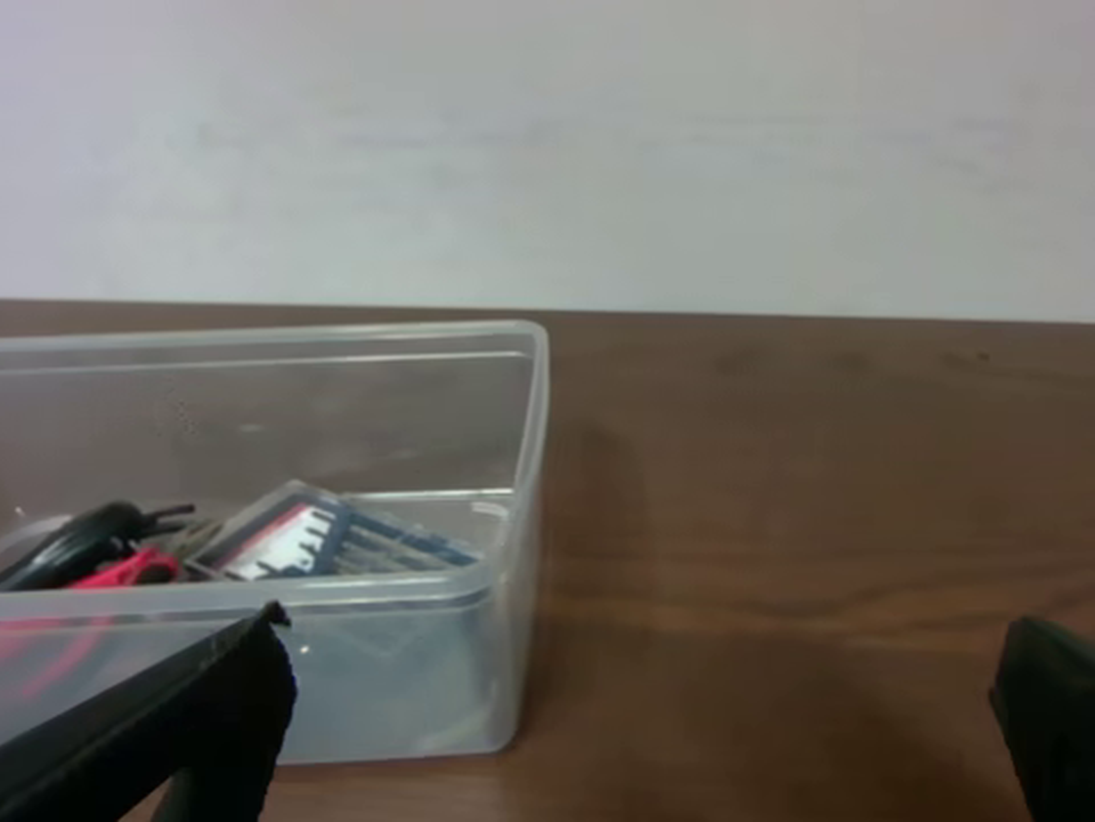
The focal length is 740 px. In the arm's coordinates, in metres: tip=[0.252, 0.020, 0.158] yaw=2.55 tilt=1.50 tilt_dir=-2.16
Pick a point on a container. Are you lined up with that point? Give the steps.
Container: at (382, 412)
Spot straight below the gripper: below the picture
Offset right in the picture ≈ -0.141 m
Offset up in the picture ≈ 0.271 m
Picture right, in the arm's axes = (cos(yaw), sin(yaw)) = (cos(2.55), sin(2.55)) = (-0.830, 0.558)
Picture up, in the arm's axes = (-sin(yaw), cos(yaw)) = (-0.558, -0.830)
Move = offset right * picture right + offset up * picture up = -0.141 * (-0.830, 0.558) + 0.271 * (-0.558, -0.830) = (-0.034, -0.304) m
New position = tip + move = (0.252, 0.020) + (-0.034, -0.304) = (0.218, -0.284) m
Length of the move = sqrt((-0.034)^2 + (-0.304)^2) = 0.306 m
Lined up (within 0.02 m)? 0.306 >= 0.02, so no
